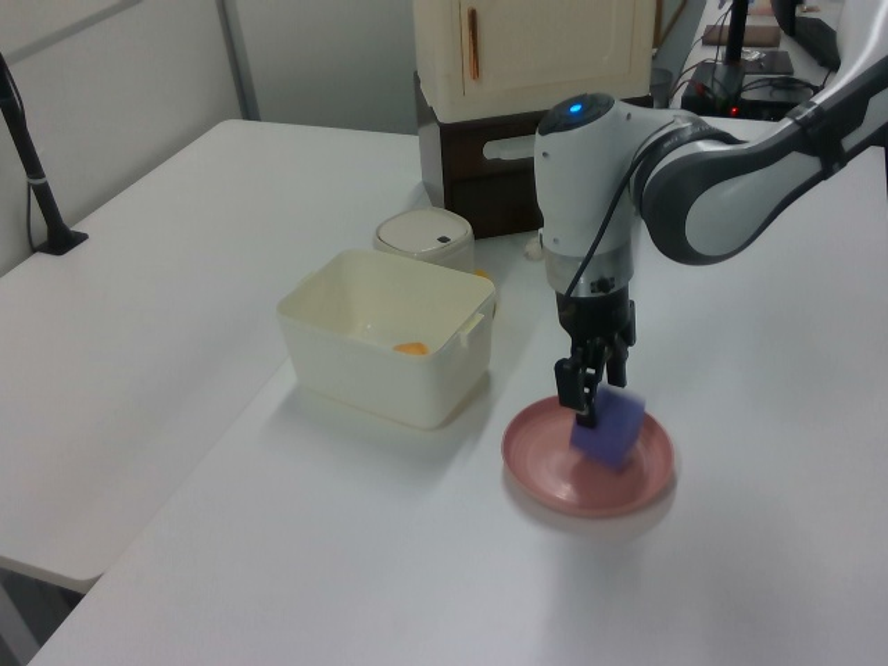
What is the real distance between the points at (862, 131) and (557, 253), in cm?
27.6
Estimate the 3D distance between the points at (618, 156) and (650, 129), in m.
0.040
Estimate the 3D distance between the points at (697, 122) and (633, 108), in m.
0.060
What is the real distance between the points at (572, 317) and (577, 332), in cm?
1.8
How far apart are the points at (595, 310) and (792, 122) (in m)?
0.251
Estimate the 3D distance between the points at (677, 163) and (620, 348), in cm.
26.9
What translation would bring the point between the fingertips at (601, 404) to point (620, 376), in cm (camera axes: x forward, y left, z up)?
0.8, -2.4, 3.1
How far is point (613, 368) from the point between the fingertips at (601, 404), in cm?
4.4
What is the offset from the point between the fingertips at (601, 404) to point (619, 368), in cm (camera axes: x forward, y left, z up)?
0.2, -2.1, 4.1
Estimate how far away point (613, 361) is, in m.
0.959
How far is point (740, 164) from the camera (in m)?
0.683
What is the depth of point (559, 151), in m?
0.746
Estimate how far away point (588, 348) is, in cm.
87.1
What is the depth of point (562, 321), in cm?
87.1
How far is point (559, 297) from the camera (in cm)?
85.5
